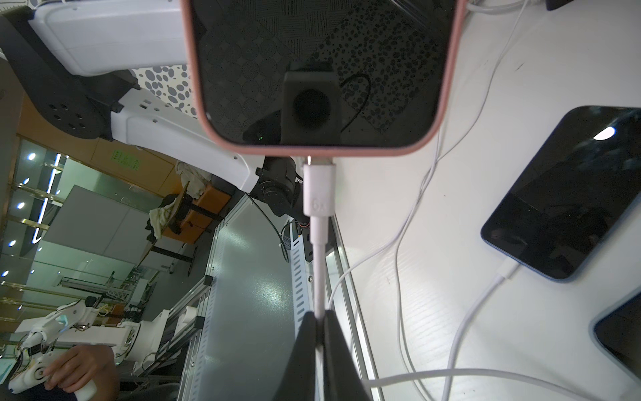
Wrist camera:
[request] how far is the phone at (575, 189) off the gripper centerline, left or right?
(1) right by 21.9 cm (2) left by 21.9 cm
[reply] 1
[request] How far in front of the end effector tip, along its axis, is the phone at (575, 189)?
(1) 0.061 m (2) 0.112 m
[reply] 2
